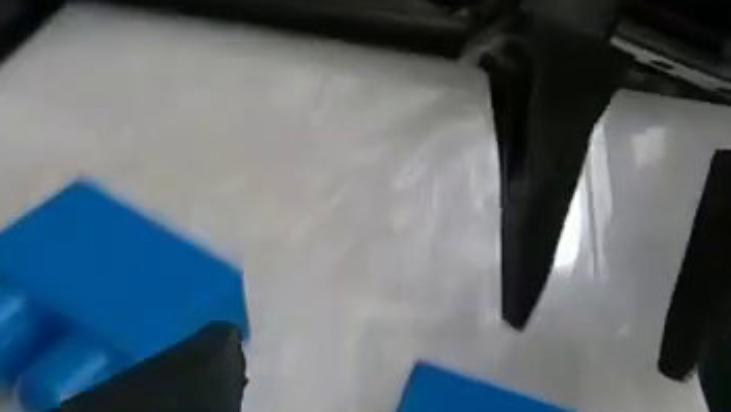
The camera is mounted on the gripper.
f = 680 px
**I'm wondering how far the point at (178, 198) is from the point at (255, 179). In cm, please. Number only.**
2.9

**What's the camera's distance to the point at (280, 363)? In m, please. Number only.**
0.201

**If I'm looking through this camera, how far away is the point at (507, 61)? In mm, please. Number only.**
181

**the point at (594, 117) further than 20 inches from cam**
Nope

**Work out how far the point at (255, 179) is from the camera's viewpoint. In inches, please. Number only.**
10.2

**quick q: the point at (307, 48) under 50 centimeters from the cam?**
Yep

